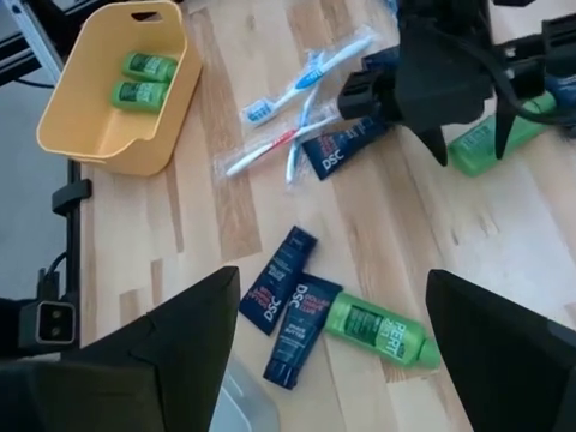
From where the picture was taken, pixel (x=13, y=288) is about 161.4 cm away.
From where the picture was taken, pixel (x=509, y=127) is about 29.8 cm away.
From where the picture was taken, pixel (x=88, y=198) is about 50.2 cm away.
